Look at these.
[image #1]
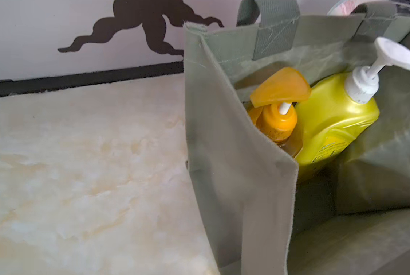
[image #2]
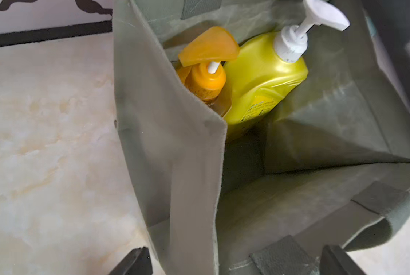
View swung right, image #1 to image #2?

yes

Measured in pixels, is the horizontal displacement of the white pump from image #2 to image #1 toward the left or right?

right

